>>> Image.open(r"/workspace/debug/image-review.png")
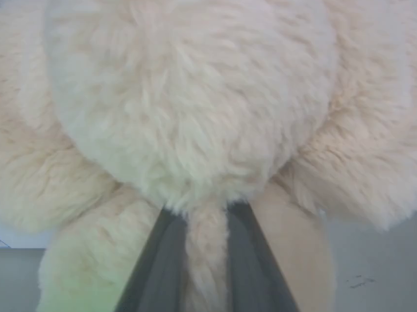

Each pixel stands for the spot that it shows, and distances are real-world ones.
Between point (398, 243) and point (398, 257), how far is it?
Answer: about 45 millimetres
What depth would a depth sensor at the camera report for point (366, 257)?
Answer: about 591 millimetres
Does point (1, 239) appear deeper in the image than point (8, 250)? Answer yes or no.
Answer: no
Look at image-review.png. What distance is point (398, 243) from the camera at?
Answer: about 635 millimetres
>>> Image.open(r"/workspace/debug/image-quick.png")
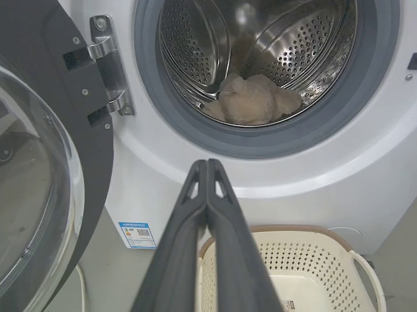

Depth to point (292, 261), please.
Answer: about 541 millimetres
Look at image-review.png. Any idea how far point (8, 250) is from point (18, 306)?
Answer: about 103 millimetres
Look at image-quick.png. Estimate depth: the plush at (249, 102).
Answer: about 556 millimetres
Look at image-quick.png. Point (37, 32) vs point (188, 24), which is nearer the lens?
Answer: point (37, 32)
